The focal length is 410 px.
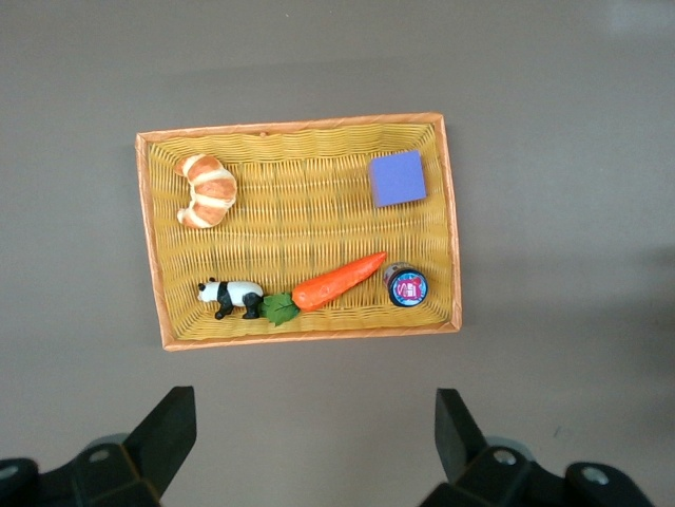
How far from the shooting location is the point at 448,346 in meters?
0.597

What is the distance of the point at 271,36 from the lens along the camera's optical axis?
0.569 metres

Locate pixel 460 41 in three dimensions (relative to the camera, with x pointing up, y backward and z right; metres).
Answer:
(0.304, -0.571, 0.168)

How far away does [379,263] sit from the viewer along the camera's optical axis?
56.4cm

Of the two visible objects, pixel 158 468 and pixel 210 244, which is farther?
pixel 210 244

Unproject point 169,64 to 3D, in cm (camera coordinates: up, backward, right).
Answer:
(27.1, -57.0, -24.1)

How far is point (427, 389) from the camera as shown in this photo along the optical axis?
60.1cm

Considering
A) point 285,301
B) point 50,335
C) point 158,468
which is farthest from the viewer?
point 50,335

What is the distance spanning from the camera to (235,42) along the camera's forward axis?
0.569 m

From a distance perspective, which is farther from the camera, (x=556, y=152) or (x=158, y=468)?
(x=556, y=152)

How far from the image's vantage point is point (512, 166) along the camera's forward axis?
582 millimetres

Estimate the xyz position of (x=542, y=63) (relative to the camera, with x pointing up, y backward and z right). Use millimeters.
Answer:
(274, -573, 285)

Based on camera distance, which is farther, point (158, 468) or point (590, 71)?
point (590, 71)

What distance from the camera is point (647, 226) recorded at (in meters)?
0.589

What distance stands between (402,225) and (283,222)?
0.553ft

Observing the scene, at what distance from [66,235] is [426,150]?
52.0 cm

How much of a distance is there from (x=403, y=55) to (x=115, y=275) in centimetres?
51.6

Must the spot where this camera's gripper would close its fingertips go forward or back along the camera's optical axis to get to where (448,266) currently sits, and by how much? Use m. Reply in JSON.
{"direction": "forward", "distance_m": 0.367}

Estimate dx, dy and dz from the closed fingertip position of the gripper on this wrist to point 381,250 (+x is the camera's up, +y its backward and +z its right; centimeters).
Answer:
(7.2, -41.7, 6.7)

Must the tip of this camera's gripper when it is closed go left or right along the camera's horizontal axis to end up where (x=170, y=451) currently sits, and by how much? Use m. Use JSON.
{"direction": "left", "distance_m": 0.044}

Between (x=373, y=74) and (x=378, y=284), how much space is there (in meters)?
0.296

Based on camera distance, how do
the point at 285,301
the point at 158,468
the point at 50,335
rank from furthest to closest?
the point at 50,335, the point at 285,301, the point at 158,468

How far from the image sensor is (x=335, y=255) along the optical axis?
0.583m

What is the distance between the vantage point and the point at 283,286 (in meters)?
0.585

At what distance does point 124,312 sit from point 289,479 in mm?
346

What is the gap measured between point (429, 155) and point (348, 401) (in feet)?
1.205

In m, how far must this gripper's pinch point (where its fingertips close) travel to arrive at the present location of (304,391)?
0.457
